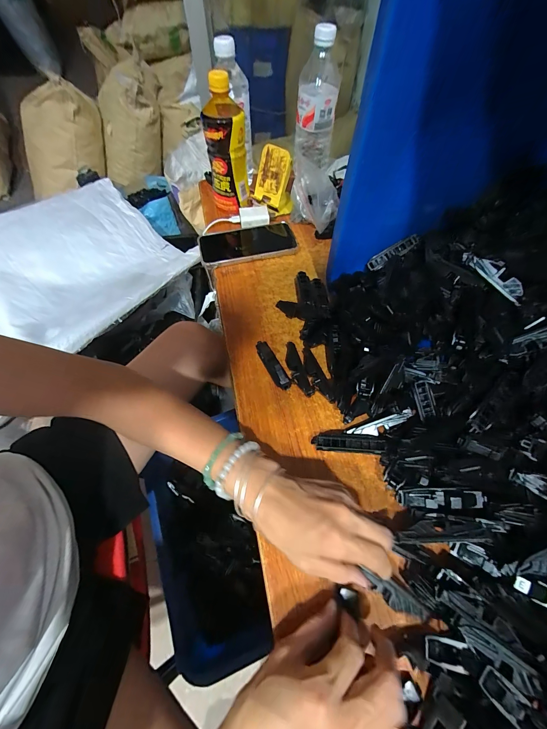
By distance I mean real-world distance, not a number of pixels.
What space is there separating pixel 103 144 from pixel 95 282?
2.592 feet

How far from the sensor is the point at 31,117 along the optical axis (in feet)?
3.556

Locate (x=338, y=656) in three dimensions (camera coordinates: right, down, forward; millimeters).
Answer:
(45, 201, 197)

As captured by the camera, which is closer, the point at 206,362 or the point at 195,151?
the point at 206,362

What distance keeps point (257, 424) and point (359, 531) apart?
0.524ft

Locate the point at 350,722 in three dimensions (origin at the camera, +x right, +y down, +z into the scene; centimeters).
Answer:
(4.7, 21.7, 17.3)

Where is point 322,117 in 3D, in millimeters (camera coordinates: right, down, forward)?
(86, -434, 504)

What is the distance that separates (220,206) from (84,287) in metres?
0.435

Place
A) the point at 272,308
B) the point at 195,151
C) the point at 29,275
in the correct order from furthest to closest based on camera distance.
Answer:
the point at 195,151, the point at 29,275, the point at 272,308

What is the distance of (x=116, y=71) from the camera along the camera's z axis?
1.102 meters

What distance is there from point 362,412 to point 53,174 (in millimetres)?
1486

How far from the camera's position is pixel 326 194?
1.644 feet

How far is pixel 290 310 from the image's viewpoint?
0.423 meters

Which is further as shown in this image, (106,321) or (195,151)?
(195,151)

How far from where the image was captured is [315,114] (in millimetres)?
498

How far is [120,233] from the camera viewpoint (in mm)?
835

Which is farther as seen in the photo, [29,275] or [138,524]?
[29,275]

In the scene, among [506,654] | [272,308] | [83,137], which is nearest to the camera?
[506,654]

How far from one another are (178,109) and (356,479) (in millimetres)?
1390

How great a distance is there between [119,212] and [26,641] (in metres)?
0.951

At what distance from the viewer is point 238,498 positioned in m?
0.262

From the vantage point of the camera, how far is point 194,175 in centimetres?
79.3

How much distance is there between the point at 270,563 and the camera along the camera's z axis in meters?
0.273
